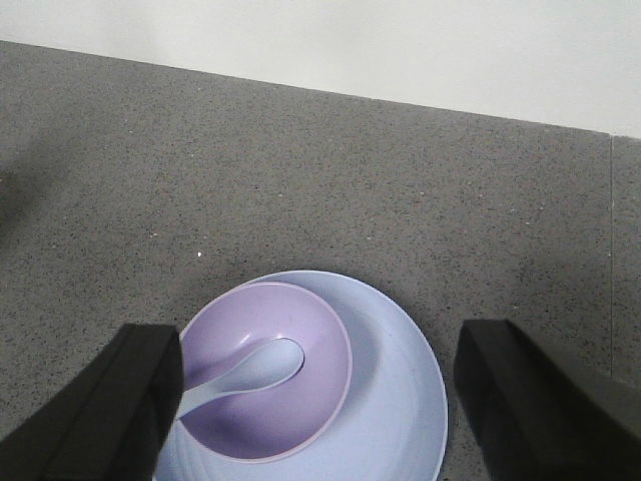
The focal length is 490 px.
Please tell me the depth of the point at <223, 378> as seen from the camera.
about 373 millimetres
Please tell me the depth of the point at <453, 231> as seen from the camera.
about 491 millimetres
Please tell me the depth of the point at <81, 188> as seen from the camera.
about 568 millimetres
